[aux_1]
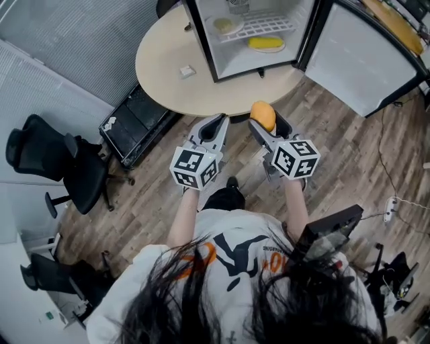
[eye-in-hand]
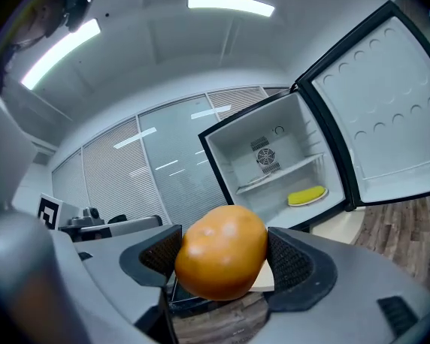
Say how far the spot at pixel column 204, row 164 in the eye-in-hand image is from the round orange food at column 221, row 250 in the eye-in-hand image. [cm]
135.9 cm
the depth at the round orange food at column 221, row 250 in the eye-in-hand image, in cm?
5.9 cm
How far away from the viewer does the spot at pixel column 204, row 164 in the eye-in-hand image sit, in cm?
140.4 cm
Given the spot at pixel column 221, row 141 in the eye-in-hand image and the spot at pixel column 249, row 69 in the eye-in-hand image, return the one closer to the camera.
the spot at pixel column 221, row 141 in the eye-in-hand image
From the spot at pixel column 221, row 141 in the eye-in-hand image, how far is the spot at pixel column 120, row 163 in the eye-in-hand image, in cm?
152.9 cm
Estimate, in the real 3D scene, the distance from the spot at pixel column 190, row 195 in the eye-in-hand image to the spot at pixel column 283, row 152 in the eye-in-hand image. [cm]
110.0 cm
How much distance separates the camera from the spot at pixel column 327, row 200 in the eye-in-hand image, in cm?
29.1 cm
